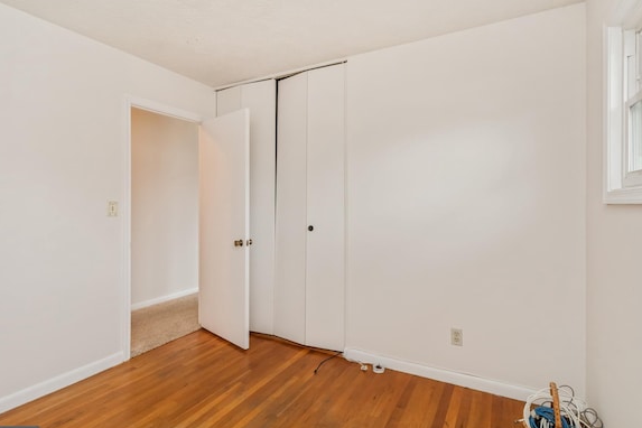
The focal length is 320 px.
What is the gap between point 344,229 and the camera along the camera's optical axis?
2583mm

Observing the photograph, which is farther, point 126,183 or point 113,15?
point 126,183

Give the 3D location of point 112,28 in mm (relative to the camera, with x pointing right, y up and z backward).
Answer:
(-1401, 1248, -2140)

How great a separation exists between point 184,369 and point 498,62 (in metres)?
3.07

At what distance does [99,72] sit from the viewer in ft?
7.64

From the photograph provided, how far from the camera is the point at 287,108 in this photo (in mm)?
2869

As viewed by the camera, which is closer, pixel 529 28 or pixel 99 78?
pixel 529 28

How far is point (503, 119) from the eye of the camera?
6.65 ft

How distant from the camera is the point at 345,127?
8.41ft

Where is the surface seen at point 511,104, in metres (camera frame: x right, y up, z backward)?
(1.20, 0.69, -2.00)

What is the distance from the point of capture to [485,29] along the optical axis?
2077mm

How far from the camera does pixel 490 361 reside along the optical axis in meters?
2.09

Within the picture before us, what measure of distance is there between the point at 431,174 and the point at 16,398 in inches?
118

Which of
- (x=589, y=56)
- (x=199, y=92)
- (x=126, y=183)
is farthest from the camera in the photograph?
(x=199, y=92)

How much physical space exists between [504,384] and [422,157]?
5.17 ft

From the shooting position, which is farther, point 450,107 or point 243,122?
point 243,122

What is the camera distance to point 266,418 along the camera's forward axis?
6.05ft

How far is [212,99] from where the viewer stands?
328 centimetres

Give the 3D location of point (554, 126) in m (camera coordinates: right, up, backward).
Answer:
(1.39, 0.52, -1.90)

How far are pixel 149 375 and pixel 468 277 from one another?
2.36 m

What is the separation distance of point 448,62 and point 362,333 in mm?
2085

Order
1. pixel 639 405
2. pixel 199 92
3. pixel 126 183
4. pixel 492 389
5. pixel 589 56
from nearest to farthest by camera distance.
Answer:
pixel 639 405
pixel 589 56
pixel 492 389
pixel 126 183
pixel 199 92

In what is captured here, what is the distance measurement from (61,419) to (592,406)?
9.69 ft
